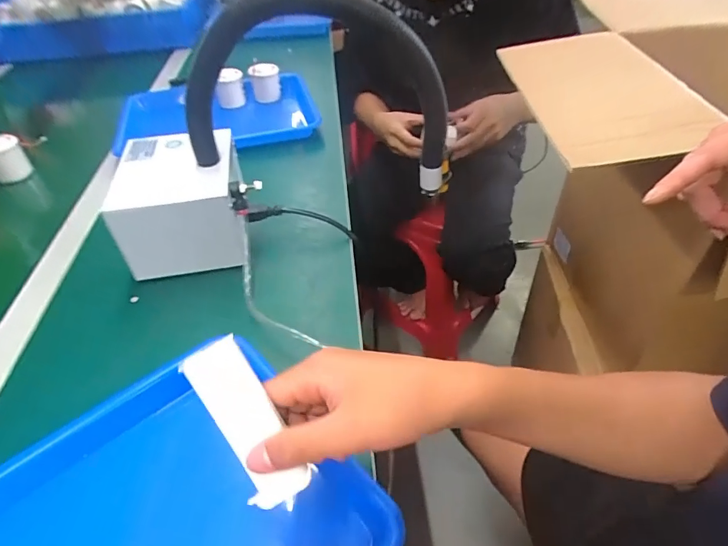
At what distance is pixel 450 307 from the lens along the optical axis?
1.20 meters

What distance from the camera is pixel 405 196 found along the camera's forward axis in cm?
112.7

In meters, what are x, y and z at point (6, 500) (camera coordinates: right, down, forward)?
(-0.275, 0.175, 0.349)

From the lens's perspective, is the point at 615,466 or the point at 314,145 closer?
the point at 615,466

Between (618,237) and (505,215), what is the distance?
278 mm

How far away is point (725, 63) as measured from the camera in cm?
72.2

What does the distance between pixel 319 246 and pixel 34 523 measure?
1.246 feet

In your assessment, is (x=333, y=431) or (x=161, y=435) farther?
(x=161, y=435)

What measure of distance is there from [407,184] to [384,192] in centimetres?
6.2

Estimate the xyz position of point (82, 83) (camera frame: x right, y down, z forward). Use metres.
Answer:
(-0.842, -0.567, 1.359)

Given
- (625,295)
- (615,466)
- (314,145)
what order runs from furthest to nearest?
(314,145)
(625,295)
(615,466)

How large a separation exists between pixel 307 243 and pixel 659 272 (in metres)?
0.49

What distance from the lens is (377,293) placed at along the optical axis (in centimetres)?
123.2

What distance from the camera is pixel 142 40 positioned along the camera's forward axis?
1.21 metres

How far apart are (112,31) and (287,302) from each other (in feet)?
3.55

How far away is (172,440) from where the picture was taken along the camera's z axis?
1.373ft

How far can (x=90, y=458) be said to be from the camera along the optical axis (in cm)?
38.6

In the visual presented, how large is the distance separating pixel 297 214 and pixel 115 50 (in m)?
1.05

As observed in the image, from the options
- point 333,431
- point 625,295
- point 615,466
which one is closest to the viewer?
point 333,431

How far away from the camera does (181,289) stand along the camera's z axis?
21.13 inches

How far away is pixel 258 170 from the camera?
635mm

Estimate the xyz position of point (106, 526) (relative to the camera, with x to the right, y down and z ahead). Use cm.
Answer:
(-21.6, 21.3, 38.2)
